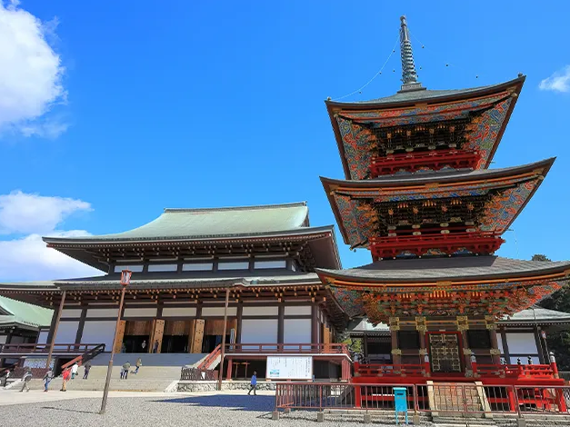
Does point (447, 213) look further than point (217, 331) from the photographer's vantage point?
No

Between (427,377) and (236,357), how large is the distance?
14.7m

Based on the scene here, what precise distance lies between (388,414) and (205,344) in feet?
61.9

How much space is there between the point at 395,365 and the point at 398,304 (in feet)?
6.93

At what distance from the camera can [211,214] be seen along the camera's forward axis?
38.6 m

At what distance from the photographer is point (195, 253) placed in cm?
3019

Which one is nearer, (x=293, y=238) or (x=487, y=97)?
(x=487, y=97)

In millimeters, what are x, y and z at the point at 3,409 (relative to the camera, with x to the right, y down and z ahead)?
(-9348, 6520, 13211)

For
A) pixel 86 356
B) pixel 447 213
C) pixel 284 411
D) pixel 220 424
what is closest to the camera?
pixel 220 424

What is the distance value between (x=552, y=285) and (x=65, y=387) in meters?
23.9

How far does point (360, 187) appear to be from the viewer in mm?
14165

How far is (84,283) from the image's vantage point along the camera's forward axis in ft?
88.2

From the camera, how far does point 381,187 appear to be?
46.2 ft

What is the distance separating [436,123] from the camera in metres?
16.0

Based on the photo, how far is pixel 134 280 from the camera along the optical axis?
29.0 m

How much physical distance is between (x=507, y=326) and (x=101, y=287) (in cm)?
2651

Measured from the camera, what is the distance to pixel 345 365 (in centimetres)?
2409

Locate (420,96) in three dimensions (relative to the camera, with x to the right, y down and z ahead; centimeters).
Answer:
(594, -511, 1639)

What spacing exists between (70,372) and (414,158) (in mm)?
22482

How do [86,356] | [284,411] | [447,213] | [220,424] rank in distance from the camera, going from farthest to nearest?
[86,356] → [447,213] → [284,411] → [220,424]

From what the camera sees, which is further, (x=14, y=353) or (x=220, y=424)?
(x=14, y=353)

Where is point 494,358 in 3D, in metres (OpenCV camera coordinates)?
(7.28, 5.05, 12.91)

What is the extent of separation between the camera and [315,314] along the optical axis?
25.1 metres
